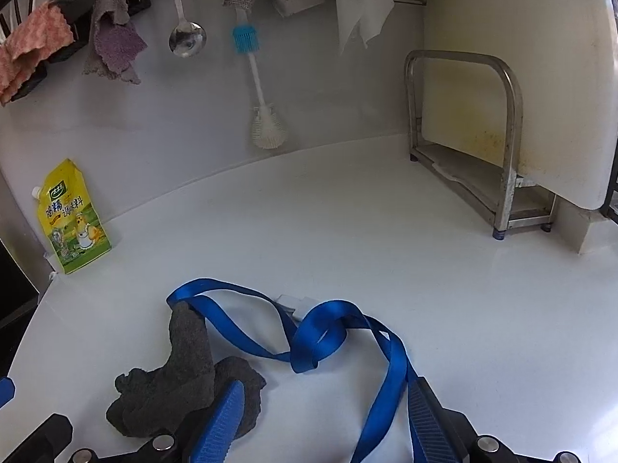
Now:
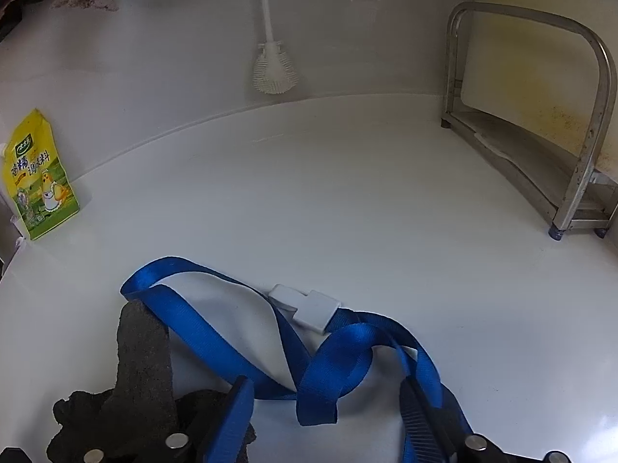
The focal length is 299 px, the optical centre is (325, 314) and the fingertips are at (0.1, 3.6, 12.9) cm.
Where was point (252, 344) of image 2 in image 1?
[262, 332]
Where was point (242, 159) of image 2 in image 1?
[249, 203]
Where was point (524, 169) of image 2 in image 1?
[470, 187]
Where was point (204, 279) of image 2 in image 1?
[228, 294]
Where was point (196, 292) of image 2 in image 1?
[224, 302]
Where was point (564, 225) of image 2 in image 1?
[503, 226]
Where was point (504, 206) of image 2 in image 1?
[457, 219]
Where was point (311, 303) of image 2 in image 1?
[304, 305]
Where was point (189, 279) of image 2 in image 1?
[218, 294]
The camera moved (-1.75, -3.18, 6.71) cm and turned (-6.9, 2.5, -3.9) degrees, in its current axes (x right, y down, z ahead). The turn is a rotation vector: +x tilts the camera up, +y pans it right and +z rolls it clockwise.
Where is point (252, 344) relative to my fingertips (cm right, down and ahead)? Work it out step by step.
In image 1: (262, 332)
Lens distortion: small
With the camera's turn undone = (262, 332) rotated by (6.9, -2.5, 3.9) degrees = (248, 291)
Parallax in y = 291 - 344 = -53 px
Pixels from centre = 291 - 314 = -23 px
Depth = (focal length * move down - pixels from centre * move ahead) / parallax = (299 * (-3.18) - (-23) * 6.71) / (-53) = (-950.82 - (-154.33)) / (-53) = -796.49 / (-53) = 15.0 cm
Right of the camera ~ -3.8 cm
Down from the camera ~ 1.6 cm
Offset = (right, down, depth) - fingertips = (-3.8, 1.6, 15.0) - (0.1, 3.6, 12.9) = (-3.9, -2.0, 2.1) cm
Is that point where the fingertips would close? no
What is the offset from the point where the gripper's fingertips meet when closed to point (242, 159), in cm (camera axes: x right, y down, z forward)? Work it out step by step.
In image 1: (249, 203)
Lens distortion: too large to triangulate
Estimated depth ~ 27.1 cm
Right of the camera ~ -8.6 cm
Down from the camera ~ -16.1 cm
Offset = (right, down, depth) - fingertips = (-8.6, -16.1, 27.1) - (0.1, 3.6, 12.9) = (-8.7, -19.7, 14.2) cm
Is that point where the fingertips would close? no
